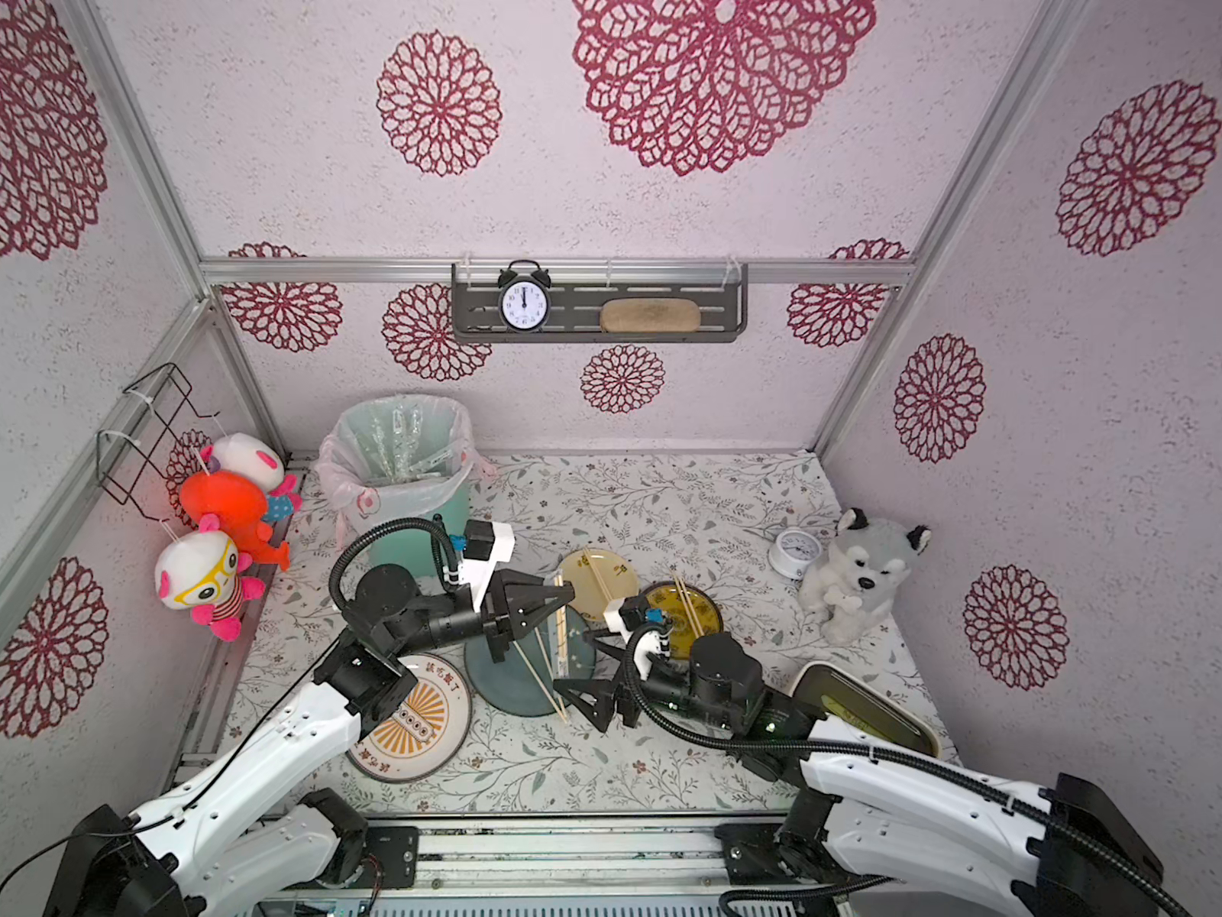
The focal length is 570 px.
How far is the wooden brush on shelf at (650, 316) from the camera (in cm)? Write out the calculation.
Edges: (599, 316), (701, 316)
True size: about 16.7 cm
Size in the image = 701 - 599 = 102 px
Depth = focal length * true size / size in the image = 570 * 16.7 / 102 = 93.3 cm
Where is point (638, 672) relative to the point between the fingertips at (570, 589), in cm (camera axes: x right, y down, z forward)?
8.0, 9.9, 2.5
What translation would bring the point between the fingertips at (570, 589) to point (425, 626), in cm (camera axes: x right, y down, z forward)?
-15.4, 3.3, -3.8
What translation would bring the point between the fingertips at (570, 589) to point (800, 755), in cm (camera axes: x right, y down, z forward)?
21.9, 15.2, -6.9
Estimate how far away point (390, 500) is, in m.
0.830
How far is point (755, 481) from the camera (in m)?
1.199
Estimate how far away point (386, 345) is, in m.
1.074
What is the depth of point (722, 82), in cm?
76.3
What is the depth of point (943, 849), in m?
0.542
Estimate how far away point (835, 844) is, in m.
0.625
